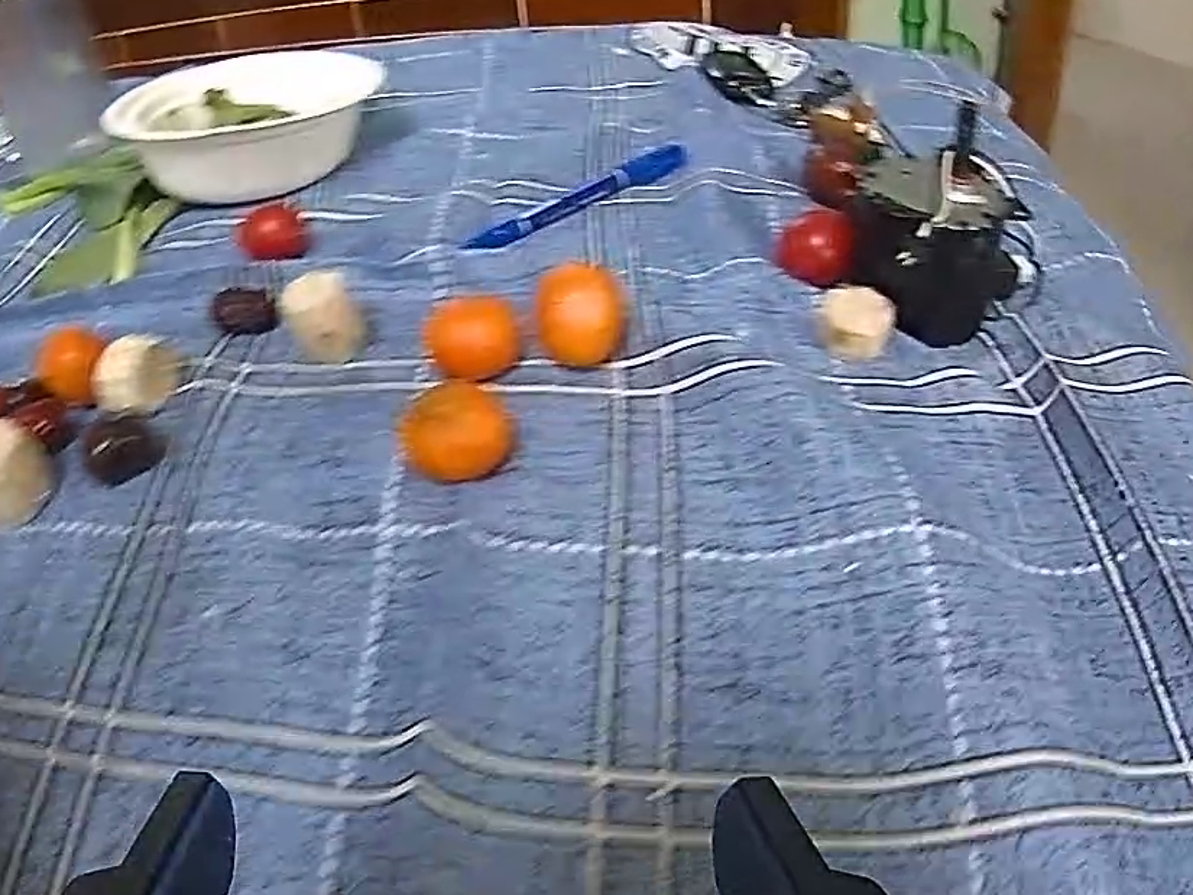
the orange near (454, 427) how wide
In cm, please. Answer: In reality, the orange near (454, 427) is 3.4 centimetres wide.
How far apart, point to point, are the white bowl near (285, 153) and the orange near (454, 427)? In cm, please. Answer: The 3D distance between the white bowl near (285, 153) and the orange near (454, 427) comes to 23.3 centimetres.
